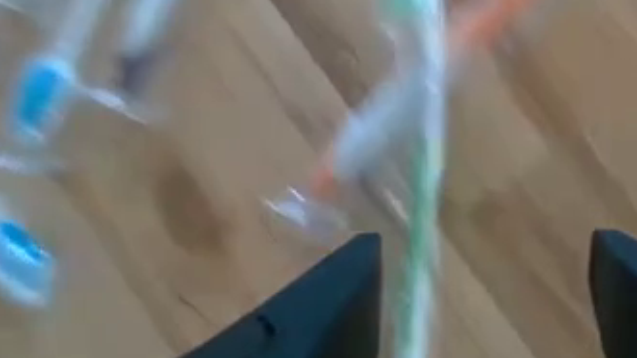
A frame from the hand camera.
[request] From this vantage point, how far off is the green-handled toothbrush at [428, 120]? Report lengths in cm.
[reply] 19.7
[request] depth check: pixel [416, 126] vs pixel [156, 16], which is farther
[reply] pixel [156, 16]
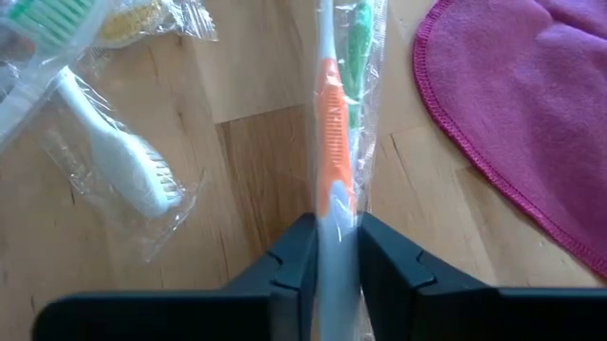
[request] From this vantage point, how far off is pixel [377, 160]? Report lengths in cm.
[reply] 12.2
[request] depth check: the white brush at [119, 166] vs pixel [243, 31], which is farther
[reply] pixel [243, 31]
